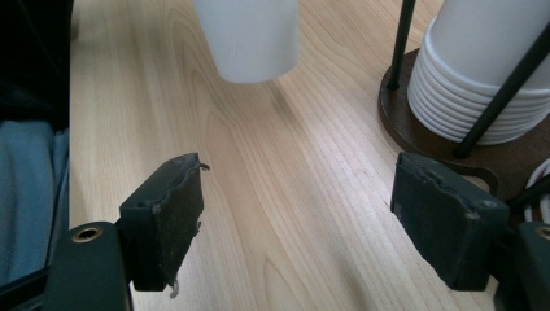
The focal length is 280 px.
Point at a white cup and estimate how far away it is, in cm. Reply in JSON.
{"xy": [249, 26], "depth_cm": 14.8}
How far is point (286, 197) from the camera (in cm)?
18.6
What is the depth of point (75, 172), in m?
0.230
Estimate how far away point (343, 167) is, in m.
0.189
